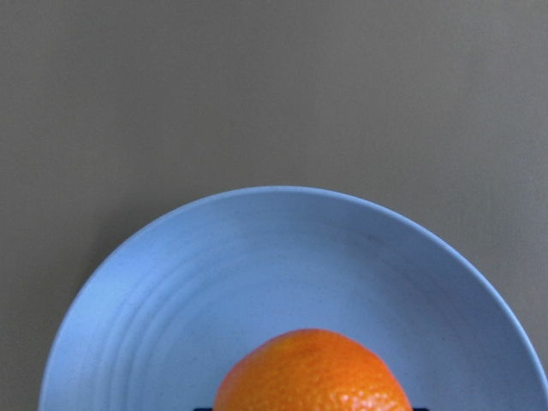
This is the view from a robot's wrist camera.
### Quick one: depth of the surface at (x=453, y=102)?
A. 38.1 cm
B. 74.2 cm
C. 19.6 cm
C. 19.6 cm

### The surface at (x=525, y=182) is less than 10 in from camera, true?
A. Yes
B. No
A. Yes

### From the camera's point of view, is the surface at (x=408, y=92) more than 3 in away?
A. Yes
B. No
A. Yes

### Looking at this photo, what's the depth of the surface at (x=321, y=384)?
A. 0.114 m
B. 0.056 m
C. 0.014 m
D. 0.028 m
A. 0.114 m

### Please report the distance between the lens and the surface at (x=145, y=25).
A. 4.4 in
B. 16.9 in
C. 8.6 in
C. 8.6 in

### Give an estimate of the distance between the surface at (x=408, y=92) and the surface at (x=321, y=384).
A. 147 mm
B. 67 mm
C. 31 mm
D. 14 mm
A. 147 mm

